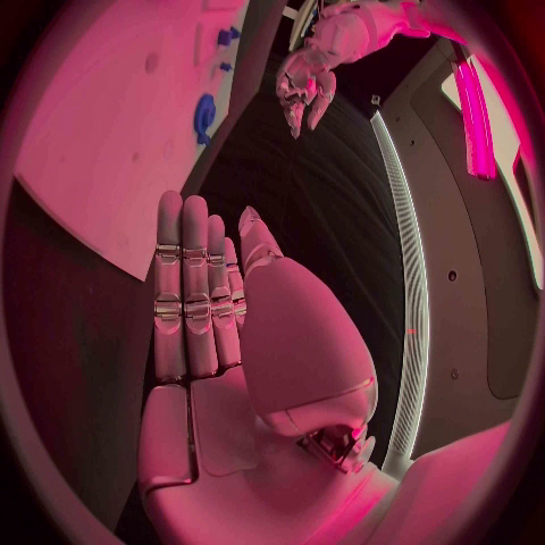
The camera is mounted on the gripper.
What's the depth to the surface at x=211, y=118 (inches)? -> Approx. 8.8 in.
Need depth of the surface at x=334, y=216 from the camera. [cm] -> Approx. 93.5 cm.
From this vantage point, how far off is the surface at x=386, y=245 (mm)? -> Approx. 1172 mm.
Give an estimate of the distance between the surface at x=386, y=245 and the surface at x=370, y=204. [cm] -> Approx. 34.3 cm.
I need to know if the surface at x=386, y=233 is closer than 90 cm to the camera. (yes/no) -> No.
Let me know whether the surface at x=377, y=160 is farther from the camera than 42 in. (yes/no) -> Yes.
